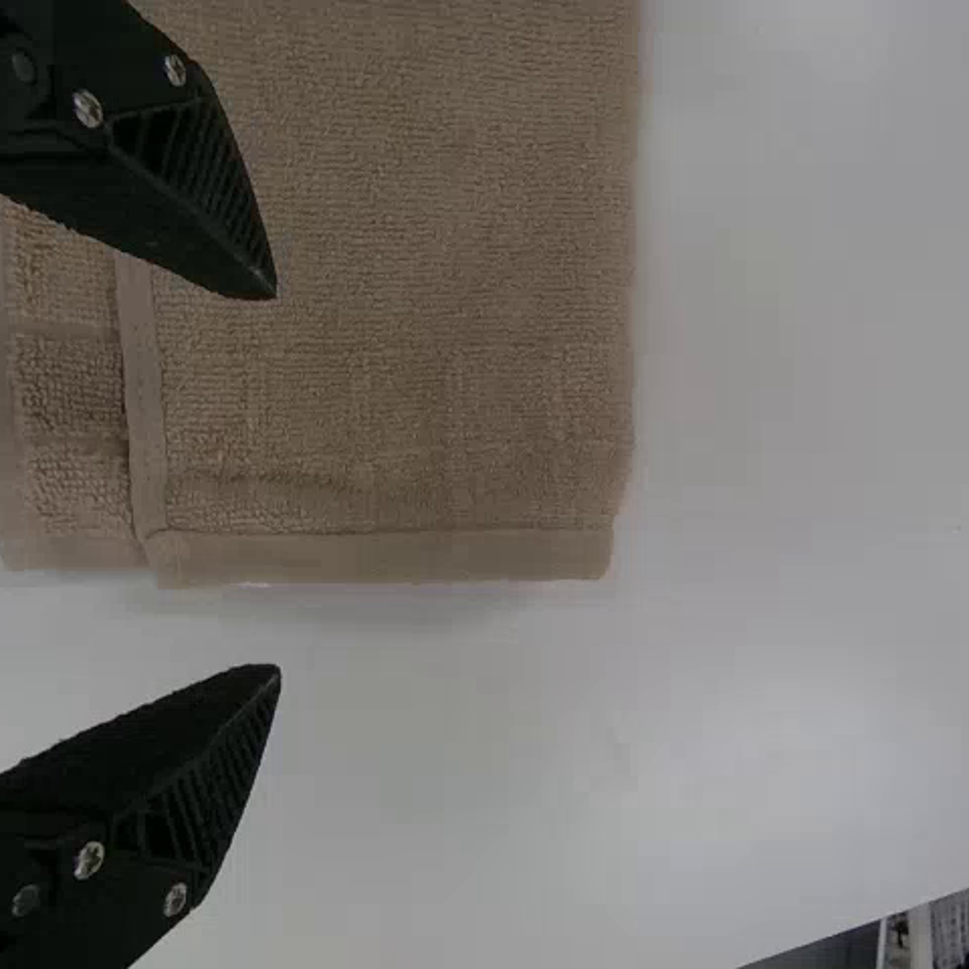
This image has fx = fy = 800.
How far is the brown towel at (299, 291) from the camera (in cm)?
23.6
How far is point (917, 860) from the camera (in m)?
0.385
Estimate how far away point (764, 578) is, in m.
0.326
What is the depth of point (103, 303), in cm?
22.5
